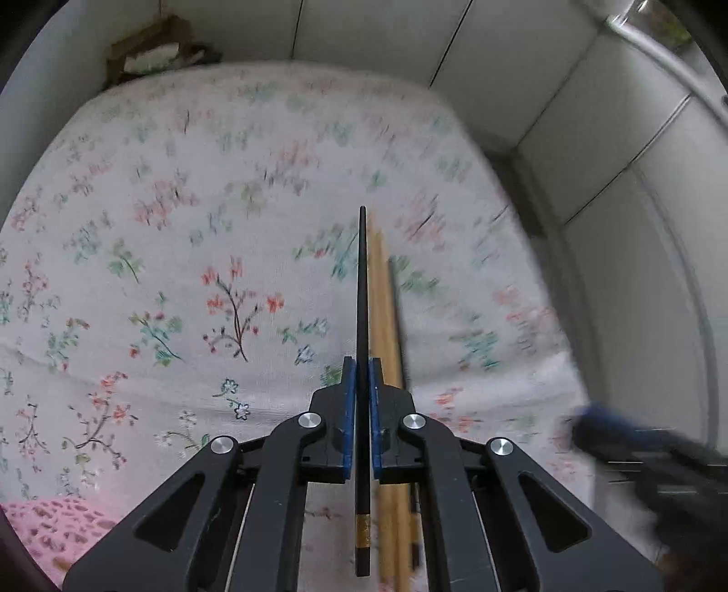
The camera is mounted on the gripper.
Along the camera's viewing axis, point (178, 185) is 16 cm out.
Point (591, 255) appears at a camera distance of 56 cm.
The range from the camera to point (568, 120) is 55 cm.
